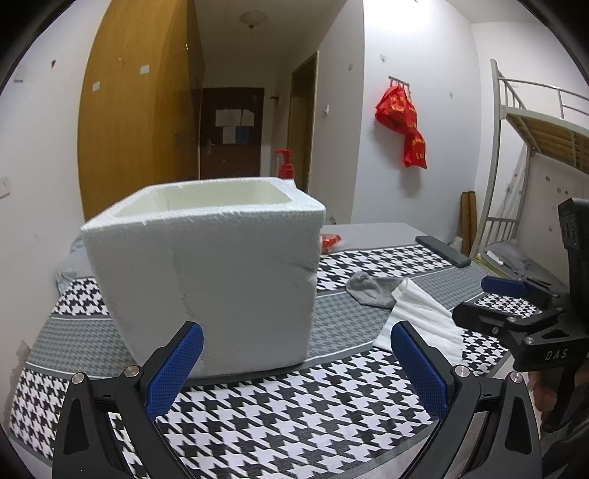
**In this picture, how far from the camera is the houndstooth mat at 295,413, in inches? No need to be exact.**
Roughly 7 in

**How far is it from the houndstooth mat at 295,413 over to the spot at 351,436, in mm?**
Roughly 55 mm

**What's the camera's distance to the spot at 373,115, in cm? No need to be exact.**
Roughly 122 cm

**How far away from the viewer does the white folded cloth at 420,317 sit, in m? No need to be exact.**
Roughly 0.27 m

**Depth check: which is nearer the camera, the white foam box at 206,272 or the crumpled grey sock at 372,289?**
The white foam box

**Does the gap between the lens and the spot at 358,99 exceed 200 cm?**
No

